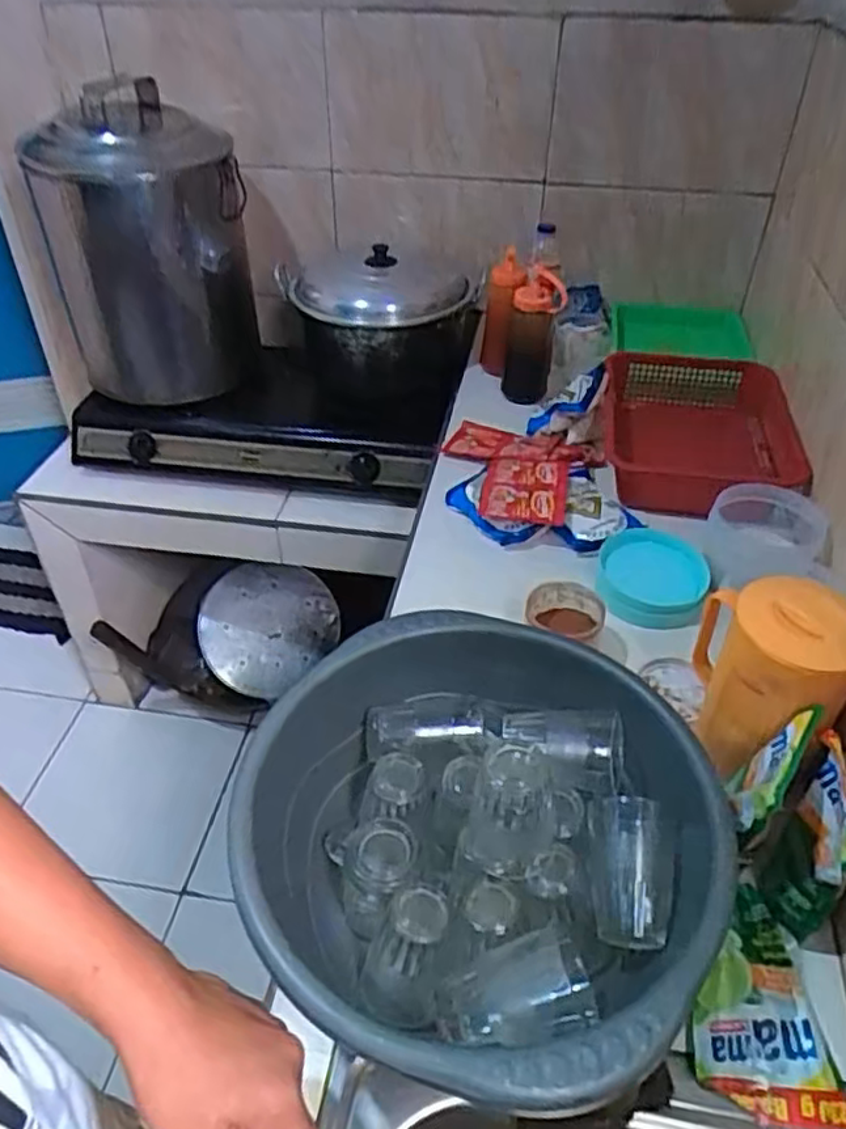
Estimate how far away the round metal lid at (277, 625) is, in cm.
176.0
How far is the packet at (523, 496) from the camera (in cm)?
106.5
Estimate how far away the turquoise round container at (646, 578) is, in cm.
94.6
